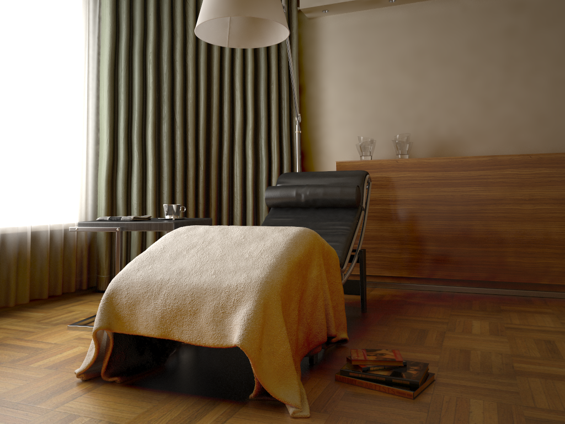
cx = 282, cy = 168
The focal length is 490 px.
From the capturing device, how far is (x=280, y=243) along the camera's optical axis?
1.73m

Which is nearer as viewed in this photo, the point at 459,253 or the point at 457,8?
the point at 459,253

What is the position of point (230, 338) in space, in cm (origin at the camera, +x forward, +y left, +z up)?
(144, 15, -50)

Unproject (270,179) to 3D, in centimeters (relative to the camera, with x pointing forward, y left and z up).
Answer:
(385, 10, -9)

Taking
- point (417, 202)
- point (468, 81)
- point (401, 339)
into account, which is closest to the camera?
point (401, 339)

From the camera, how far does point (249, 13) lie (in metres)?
2.11

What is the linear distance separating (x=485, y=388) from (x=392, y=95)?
264 centimetres

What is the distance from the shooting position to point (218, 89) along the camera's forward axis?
3.71 metres

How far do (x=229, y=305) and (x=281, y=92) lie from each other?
264 centimetres

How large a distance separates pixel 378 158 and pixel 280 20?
6.42 feet

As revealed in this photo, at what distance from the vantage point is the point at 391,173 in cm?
341

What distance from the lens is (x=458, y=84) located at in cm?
370

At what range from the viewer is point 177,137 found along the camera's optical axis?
3.53 meters

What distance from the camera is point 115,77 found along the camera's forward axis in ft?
11.3

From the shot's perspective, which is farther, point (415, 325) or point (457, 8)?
point (457, 8)

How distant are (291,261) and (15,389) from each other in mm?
1007

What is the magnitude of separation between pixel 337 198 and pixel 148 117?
1.53 m

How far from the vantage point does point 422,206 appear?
10.9ft

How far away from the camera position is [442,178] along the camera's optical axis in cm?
328

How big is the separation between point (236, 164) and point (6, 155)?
1.57 m

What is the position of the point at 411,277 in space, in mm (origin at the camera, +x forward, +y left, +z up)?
(3350, -885, -751)

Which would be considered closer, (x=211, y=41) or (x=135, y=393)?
(x=135, y=393)

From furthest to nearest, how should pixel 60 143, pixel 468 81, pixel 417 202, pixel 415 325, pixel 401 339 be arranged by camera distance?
pixel 468 81
pixel 417 202
pixel 60 143
pixel 415 325
pixel 401 339
